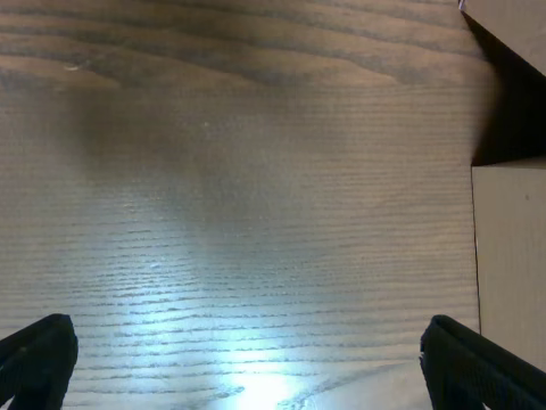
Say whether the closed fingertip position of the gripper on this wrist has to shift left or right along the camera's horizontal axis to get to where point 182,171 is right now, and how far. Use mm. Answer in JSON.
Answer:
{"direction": "left", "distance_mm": 43}

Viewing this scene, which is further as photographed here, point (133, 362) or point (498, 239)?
point (498, 239)

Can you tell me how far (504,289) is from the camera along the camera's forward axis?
0.774 feet

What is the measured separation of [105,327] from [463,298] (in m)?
0.231

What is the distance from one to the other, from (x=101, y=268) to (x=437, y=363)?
0.174 metres

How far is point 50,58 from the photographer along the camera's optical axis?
18.2 cm

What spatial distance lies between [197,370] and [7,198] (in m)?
0.145

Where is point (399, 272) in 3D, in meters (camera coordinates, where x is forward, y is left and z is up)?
(0.245, -0.081, -0.044)

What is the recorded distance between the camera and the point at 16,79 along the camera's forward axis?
17.9 centimetres

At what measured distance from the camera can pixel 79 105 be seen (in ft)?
0.616

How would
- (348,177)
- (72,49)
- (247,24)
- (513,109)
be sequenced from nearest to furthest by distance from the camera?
(72,49)
(247,24)
(348,177)
(513,109)

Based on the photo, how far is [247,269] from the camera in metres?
0.220

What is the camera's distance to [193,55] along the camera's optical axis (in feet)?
0.653

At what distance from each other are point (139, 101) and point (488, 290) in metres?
0.246

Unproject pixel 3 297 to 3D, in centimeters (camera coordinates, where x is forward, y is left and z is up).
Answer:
(18.9, 14.7, -5.1)

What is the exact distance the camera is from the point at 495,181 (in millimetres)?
228

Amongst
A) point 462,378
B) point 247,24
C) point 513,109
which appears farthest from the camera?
point 513,109

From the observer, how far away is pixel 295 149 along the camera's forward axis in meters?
0.219

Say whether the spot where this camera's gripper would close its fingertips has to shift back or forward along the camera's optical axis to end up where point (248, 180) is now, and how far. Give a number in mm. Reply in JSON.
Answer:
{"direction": "forward", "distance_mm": 120}

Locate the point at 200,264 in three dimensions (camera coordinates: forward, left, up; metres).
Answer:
(0.213, 0.043, -0.035)

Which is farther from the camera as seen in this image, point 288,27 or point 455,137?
point 455,137

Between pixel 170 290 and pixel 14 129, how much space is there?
0.395 feet

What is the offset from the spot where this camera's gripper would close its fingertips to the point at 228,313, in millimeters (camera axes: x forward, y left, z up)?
(126, 19, -31)

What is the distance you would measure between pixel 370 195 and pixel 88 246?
0.169 metres

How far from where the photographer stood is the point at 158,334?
0.212 m

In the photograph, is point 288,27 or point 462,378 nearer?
point 462,378

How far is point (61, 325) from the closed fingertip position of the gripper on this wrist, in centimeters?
4.4
